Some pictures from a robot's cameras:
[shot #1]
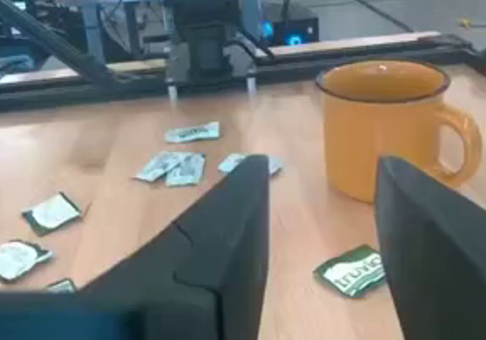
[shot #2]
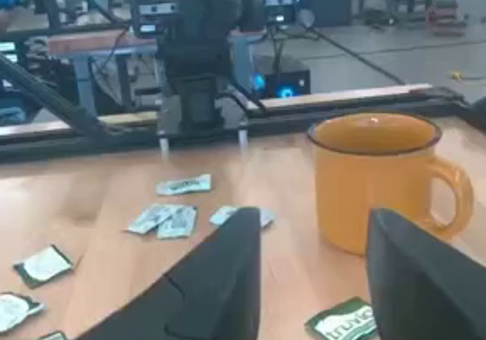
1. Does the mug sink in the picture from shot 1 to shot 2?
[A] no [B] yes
B
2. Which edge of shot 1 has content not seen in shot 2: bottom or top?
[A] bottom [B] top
A
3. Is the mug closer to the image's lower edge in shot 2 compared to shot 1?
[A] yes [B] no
A
